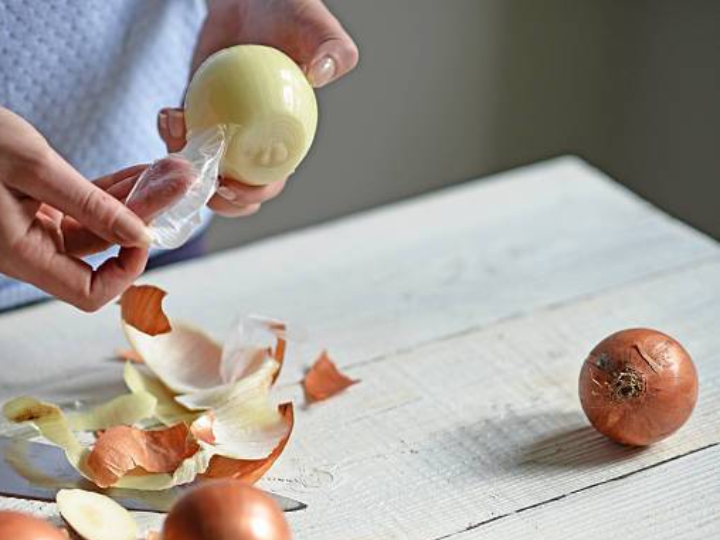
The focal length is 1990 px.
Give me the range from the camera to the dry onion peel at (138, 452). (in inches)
It's 40.6in away.
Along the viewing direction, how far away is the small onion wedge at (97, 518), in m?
Roughly 0.979m from the viewpoint.
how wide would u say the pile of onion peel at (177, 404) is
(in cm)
About 14.8cm.
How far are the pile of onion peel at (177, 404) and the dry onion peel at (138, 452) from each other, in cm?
That's roughly 7.4cm.
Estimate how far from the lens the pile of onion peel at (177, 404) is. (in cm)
110.0cm or so.
